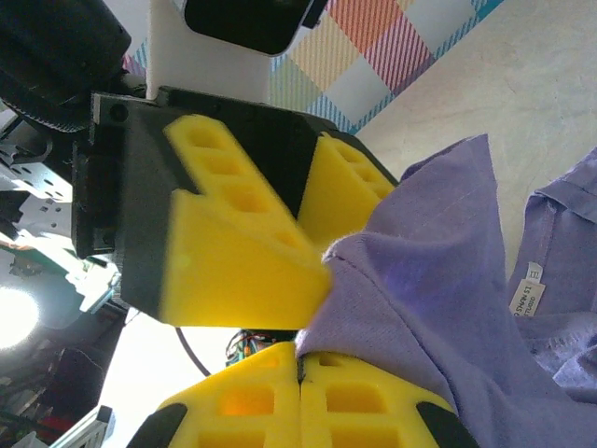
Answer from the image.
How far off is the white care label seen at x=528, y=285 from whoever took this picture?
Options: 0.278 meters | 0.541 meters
0.278 meters
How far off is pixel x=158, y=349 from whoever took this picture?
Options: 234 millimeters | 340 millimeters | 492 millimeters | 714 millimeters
714 millimeters
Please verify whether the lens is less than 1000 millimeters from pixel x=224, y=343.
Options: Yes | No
Yes
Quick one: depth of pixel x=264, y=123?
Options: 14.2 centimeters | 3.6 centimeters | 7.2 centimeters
14.2 centimeters
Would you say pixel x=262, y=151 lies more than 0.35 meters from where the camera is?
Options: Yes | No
No
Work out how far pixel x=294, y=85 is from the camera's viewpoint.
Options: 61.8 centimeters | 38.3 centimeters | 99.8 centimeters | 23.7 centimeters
61.8 centimeters
